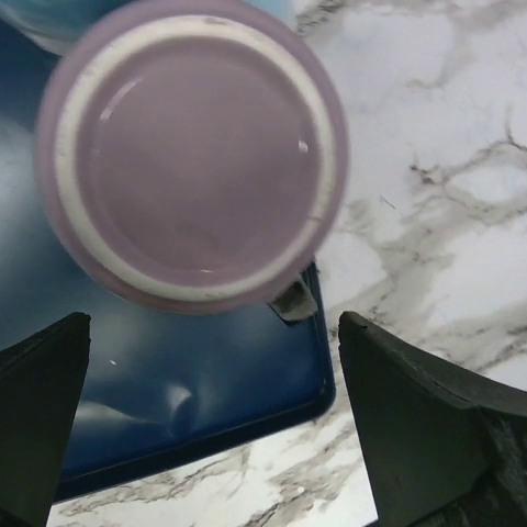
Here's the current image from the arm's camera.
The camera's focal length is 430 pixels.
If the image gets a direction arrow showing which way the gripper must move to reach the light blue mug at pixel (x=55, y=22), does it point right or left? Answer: left
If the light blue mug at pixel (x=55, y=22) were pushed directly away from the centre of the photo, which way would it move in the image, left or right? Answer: left
